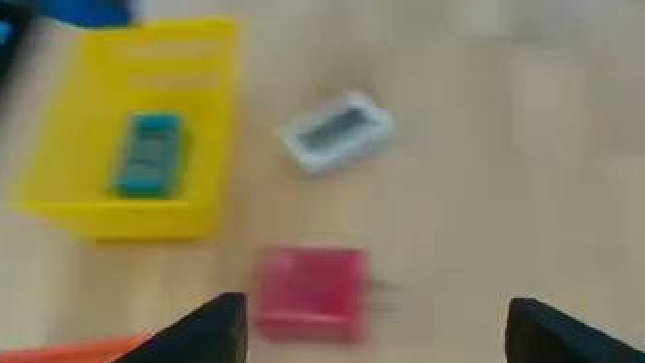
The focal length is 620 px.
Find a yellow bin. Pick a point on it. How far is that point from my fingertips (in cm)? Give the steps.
Where the fingertips would meet: pixel (374, 322), depth ≈ 11.0 cm
Yellow bin: pixel (81, 150), depth ≈ 40.7 cm
Ahead = object depth − fingertip depth = 40.7 − 11.0 = 29.7 cm
Right of the fingertips ≈ -16.4 cm
Down from the fingertips ≈ -6.1 cm
Total distance = √(ahead² + right² + down²) = √(29.7² + (-16.4)² + (-6.1)²) = 34.5 cm
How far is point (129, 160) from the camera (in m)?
0.408
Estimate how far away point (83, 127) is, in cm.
41.3
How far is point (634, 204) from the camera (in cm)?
35.8
